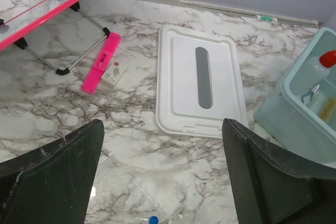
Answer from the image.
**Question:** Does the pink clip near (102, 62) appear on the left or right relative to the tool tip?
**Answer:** left

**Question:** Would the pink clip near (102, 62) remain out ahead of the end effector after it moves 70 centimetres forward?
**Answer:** no

